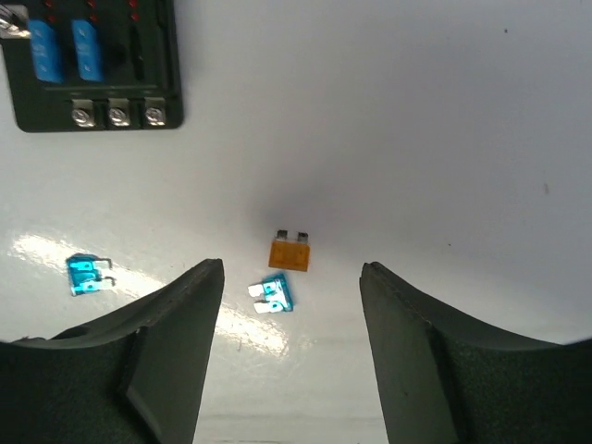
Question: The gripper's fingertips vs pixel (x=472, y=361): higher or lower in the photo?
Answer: Higher.

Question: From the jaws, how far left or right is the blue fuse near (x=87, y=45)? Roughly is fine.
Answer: 7 cm left.

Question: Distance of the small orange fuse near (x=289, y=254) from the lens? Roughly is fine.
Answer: About 17 cm.

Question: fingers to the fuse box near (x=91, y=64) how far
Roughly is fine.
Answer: About 10 cm.

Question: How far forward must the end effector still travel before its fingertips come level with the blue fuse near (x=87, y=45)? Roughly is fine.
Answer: About 4 cm.

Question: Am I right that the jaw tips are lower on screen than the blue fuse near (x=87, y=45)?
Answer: Yes.

